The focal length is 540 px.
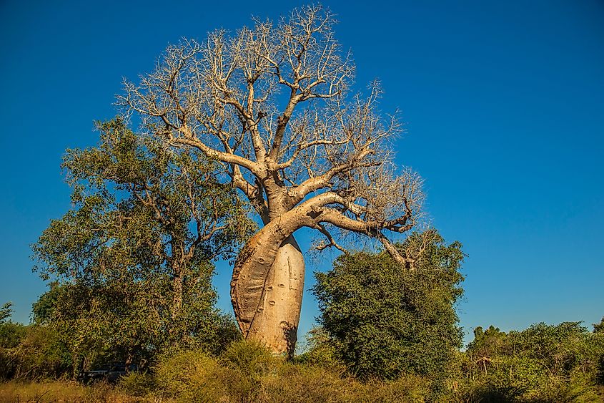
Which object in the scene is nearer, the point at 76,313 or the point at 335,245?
the point at 76,313

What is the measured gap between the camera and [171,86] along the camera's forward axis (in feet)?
47.5

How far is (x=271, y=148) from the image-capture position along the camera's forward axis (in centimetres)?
1391

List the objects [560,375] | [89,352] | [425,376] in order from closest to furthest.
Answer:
1. [425,376]
2. [560,375]
3. [89,352]

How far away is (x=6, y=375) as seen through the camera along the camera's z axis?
15.0 metres

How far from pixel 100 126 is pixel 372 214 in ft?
23.3

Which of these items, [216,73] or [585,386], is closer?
[585,386]

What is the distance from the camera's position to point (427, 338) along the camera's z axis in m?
12.0

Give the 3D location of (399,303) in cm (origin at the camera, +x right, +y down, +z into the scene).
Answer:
(218, 227, 1198)

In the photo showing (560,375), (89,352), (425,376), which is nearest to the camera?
(425,376)

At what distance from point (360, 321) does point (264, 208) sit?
4.42 metres

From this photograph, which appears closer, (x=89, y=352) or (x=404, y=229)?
(x=404, y=229)

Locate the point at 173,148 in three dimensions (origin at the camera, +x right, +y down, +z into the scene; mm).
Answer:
(-3171, -1304, 13188)

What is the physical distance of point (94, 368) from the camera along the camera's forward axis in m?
24.0

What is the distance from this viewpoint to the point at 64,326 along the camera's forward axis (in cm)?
1191

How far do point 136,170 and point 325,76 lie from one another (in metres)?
5.69

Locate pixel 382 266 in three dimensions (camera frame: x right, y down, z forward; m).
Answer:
(1.91, 1.54, 12.66)

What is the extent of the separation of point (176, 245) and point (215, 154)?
2.65 meters

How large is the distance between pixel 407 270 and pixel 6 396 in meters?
9.14

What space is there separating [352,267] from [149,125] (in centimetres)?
631

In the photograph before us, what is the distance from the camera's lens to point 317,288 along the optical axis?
1277cm

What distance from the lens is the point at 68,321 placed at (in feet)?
39.0

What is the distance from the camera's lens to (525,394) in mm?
12102
